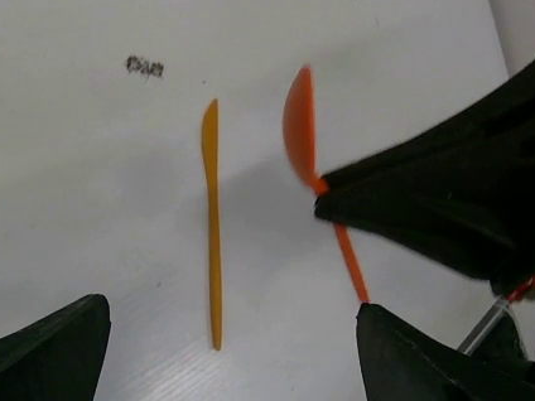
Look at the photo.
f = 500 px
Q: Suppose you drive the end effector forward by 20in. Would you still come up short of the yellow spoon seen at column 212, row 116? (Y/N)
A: N
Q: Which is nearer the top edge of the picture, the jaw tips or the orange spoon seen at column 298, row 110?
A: the orange spoon seen at column 298, row 110
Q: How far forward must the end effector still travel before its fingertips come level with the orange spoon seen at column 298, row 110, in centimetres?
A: 6.8cm
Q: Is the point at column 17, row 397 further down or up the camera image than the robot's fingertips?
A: down
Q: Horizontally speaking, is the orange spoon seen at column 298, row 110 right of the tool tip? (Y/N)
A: Y
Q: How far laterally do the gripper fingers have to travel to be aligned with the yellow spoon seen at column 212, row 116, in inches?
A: left by 1.0in
